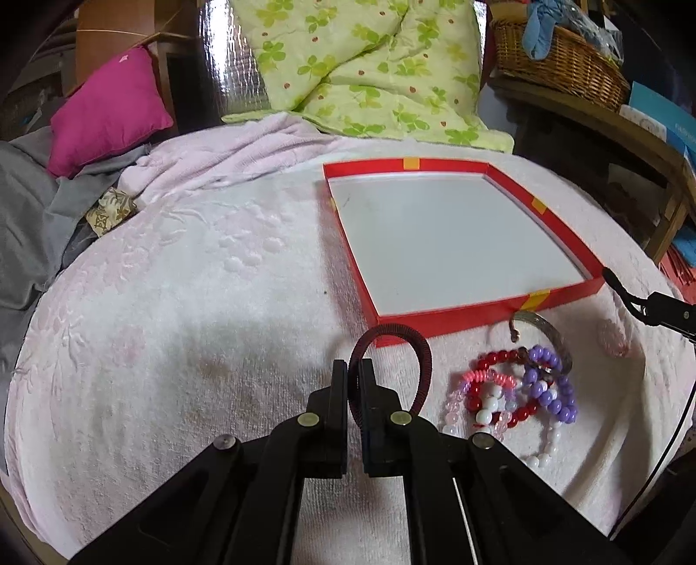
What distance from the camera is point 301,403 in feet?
0.474

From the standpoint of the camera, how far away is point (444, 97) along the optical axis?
0.616 meters

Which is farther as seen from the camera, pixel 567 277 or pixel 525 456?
pixel 567 277

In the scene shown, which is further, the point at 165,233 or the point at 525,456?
the point at 165,233

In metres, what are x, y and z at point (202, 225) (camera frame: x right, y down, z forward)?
(-0.180, -0.090, 0.286)

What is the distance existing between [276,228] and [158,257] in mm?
145

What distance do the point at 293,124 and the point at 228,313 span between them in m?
0.467

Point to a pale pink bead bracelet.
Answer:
(452,418)

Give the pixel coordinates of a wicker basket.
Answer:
(561, 56)

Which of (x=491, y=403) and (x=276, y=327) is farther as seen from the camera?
(x=276, y=327)

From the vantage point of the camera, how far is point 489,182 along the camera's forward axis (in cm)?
34.8

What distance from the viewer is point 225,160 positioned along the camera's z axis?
406 millimetres

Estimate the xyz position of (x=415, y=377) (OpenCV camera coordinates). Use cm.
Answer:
(4.2, 4.9, 15.6)

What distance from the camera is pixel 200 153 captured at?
394 millimetres

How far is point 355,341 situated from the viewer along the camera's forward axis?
0.575ft

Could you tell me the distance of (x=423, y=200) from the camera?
11.53 inches

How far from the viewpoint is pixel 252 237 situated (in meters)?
0.256

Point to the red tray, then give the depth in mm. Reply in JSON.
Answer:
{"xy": [478, 310], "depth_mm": 157}

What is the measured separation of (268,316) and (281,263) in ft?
0.199

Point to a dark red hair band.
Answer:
(424, 363)

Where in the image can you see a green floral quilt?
[370, 64]

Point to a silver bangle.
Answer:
(550, 331)

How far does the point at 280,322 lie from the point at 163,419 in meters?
0.110
